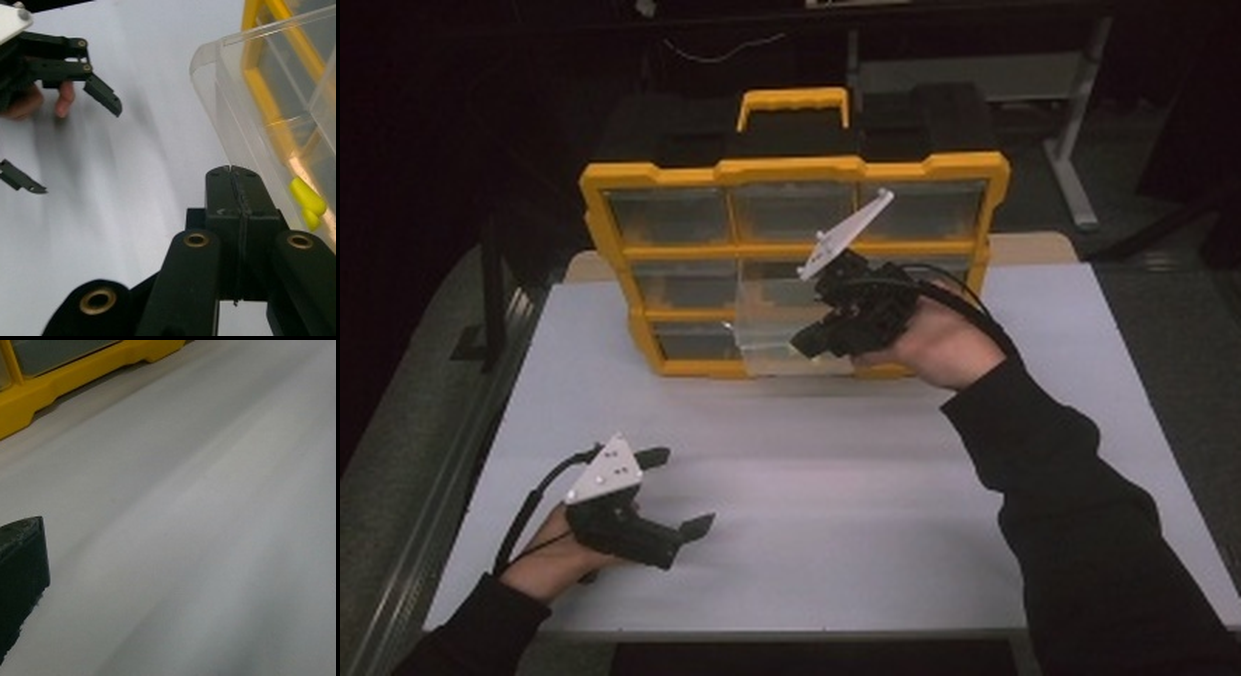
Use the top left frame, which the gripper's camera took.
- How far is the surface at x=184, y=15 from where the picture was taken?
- 41.2 cm
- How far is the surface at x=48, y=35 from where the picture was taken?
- 26.5 cm
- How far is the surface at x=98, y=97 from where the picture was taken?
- 28.3 cm
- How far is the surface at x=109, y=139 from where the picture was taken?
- 34.3 cm
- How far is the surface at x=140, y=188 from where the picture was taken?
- 31.5 cm
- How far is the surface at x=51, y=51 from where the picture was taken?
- 27.0 cm
